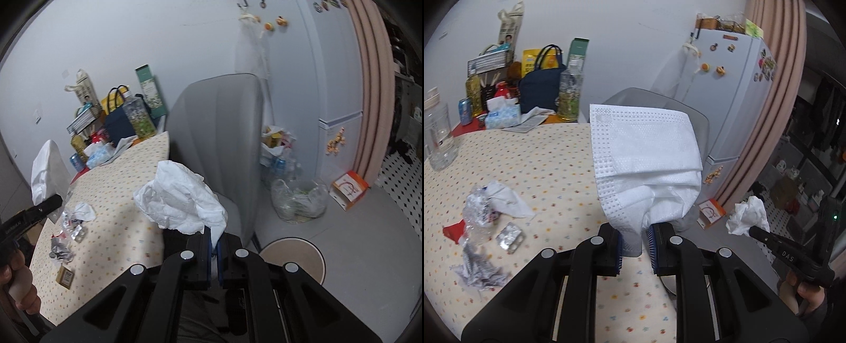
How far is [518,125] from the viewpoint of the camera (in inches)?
17.54

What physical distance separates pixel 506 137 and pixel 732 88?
1087 millimetres

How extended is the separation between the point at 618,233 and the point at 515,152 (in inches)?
16.22

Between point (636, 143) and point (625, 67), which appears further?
point (625, 67)

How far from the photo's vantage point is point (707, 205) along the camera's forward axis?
1.30 metres

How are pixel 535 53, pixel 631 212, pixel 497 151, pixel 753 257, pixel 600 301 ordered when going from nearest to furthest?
pixel 631 212 → pixel 600 301 → pixel 497 151 → pixel 535 53 → pixel 753 257

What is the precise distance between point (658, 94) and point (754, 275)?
65.4 cm

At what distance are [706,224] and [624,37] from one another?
4.880 ft

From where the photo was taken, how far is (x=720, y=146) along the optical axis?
2.899 ft

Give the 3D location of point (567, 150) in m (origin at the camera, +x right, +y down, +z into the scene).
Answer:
(-0.182, -0.050, 0.408)

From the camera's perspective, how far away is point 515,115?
41.9cm

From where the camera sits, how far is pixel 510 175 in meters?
0.28

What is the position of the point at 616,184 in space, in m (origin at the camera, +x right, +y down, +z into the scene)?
(-0.009, 0.008, 0.084)

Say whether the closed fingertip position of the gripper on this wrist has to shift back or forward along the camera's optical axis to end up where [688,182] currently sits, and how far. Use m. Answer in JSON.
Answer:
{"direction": "back", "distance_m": 0.033}

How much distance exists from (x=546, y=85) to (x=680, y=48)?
3.165 ft

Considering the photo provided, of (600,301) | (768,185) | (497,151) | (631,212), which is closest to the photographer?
(631,212)

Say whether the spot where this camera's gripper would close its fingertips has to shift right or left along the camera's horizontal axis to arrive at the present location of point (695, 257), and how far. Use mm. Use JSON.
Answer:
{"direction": "right", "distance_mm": 27}

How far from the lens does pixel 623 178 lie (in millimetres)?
85

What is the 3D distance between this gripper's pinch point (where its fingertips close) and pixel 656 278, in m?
0.16

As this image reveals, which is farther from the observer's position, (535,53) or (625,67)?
(625,67)

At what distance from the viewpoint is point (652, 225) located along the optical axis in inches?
3.59

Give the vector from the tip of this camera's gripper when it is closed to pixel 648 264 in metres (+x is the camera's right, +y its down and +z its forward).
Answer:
(0.021, 0.116, 0.093)

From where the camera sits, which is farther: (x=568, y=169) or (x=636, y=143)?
(x=568, y=169)

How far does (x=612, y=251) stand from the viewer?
0.07 m

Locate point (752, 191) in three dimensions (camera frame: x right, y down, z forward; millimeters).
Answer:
(1702, 324, 1896)

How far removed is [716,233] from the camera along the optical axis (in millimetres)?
1202

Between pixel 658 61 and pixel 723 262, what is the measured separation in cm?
118.6
